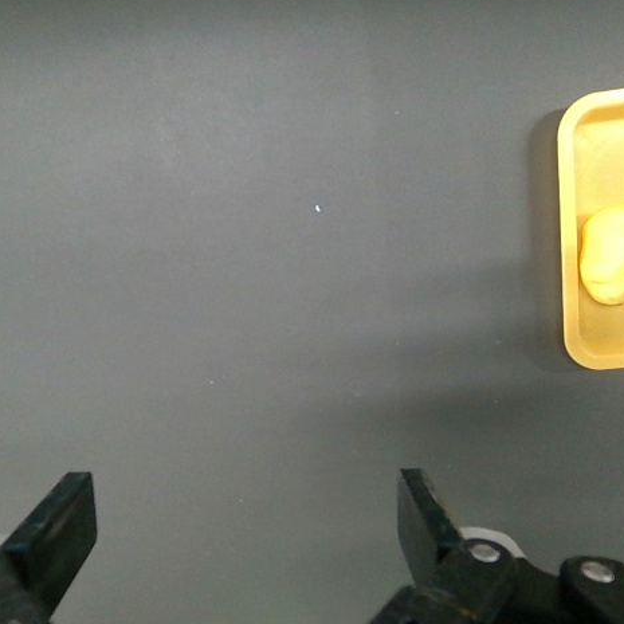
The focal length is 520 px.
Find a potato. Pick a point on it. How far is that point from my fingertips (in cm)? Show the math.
Where the fingertips would meet: pixel (248, 504), depth ~ 16.4 cm
Potato: pixel (619, 255), depth ~ 46.6 cm
Forward = object depth - fingertip depth = 46.6 - 16.4 = 30.2 cm
Right of the fingertips ~ 31.6 cm
Down from the fingertips ~ -10.9 cm
Distance = sqrt(forward**2 + right**2 + down**2) = sqrt(30.2**2 + 31.6**2 + (-10.9)**2) = 45.0 cm
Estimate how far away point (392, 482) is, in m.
0.574
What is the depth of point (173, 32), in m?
0.513
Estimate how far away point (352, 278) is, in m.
0.541
